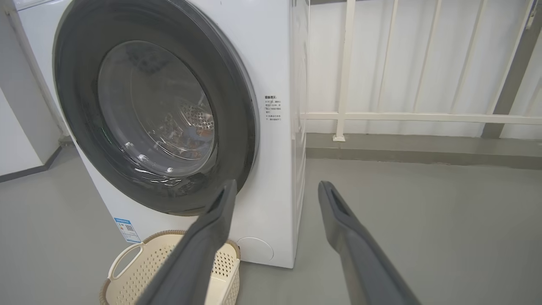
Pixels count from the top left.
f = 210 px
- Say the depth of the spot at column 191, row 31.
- 12.1 in
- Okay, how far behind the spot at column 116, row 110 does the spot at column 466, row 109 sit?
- 23.3 in
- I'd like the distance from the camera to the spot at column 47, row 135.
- 53.9 in
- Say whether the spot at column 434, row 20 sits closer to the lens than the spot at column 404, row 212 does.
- No
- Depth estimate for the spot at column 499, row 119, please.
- 40.5 in
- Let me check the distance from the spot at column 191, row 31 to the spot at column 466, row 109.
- 55.3 in
